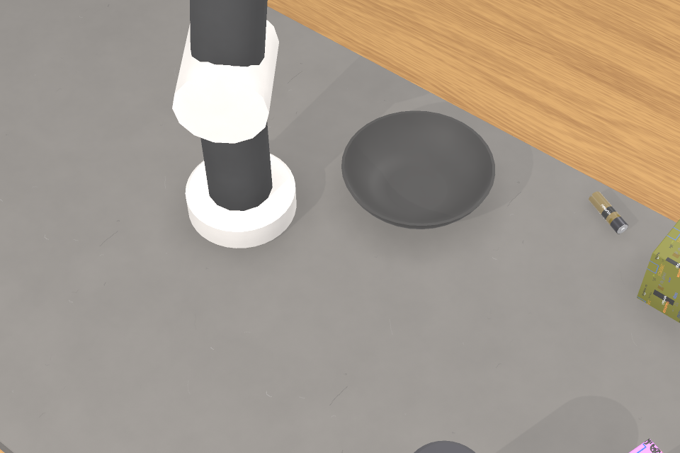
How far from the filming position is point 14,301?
1098 mm

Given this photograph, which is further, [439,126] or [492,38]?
[492,38]

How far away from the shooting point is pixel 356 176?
3.844 ft

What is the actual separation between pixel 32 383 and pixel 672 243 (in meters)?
0.612

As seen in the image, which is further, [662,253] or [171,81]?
[171,81]

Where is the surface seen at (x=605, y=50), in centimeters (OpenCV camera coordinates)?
(56.5, -37.5, 237.4)

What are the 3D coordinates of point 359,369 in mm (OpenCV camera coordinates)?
(18, 134, 1048)

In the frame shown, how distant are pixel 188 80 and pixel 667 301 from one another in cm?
49.8

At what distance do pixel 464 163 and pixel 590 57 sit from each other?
1270 millimetres

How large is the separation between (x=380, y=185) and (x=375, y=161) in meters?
0.030

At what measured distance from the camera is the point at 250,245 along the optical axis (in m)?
1.132

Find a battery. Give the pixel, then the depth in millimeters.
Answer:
(608,212), 1148 millimeters

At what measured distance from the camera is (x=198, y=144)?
1.228m

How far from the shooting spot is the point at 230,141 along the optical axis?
40.27 inches

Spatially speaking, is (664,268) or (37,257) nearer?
(664,268)

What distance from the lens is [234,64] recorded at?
38.06 inches

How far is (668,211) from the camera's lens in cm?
209.8

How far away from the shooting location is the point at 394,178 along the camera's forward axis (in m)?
1.191
